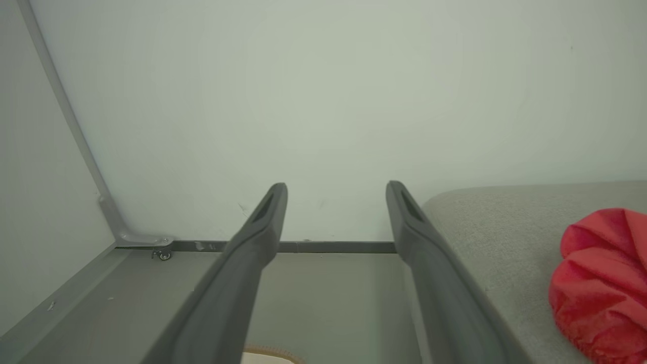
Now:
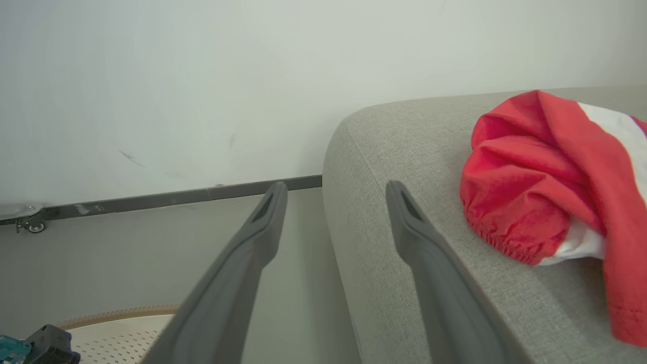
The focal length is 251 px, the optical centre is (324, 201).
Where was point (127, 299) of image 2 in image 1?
hidden
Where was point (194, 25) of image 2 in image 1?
[311, 120]
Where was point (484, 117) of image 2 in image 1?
[572, 226]
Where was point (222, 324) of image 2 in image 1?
on the gripper
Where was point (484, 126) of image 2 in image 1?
[573, 235]
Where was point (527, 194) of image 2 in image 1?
[610, 311]
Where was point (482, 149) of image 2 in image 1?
[570, 262]
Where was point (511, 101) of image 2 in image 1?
[599, 214]
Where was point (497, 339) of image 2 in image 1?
on the gripper
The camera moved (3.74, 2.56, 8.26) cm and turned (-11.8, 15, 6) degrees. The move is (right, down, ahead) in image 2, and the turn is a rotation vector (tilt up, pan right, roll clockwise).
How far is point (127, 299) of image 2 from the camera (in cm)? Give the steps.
Match in image 1: hidden, so can't triangulate
Estimated depth ≈ 56.6 cm
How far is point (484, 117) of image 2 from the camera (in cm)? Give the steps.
Match in image 1: (572, 226)
Lens distortion: too large to triangulate
Estimated depth ≈ 24.6 cm
